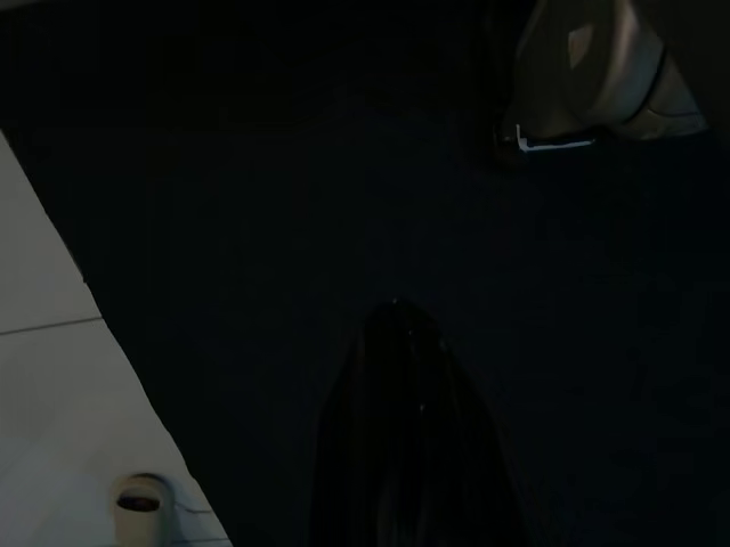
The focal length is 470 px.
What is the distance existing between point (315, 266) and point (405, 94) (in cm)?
23.5

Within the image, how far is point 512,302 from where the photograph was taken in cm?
60.7

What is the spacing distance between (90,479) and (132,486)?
91mm

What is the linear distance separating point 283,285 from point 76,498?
62.5 centimetres

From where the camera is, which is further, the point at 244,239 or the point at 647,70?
the point at 244,239

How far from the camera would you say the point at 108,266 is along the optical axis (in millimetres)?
616

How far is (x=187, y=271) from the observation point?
0.613m

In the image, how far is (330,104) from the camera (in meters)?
0.510

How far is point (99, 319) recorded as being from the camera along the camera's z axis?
655 mm

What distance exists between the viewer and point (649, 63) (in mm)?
216

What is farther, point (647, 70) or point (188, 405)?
point (188, 405)

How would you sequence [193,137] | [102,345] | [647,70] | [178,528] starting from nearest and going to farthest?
[647,70]
[193,137]
[102,345]
[178,528]

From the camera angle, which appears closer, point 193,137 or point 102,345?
point 193,137

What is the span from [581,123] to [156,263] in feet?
1.740

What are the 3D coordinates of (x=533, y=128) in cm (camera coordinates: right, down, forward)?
(14.1, -12.5, 40.4)

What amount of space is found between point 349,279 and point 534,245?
0.767 ft

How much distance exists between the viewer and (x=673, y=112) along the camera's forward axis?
9.04 inches

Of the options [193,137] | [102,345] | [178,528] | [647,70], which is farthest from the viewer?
[178,528]

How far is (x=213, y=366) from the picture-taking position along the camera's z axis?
2.236ft

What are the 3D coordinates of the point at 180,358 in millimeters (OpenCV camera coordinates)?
(-277, 126, 679)

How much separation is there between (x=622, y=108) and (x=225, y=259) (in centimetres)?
48.6

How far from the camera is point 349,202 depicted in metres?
0.558

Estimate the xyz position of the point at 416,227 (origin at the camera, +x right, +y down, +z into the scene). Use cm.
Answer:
(5.6, -5.5, 57.0)
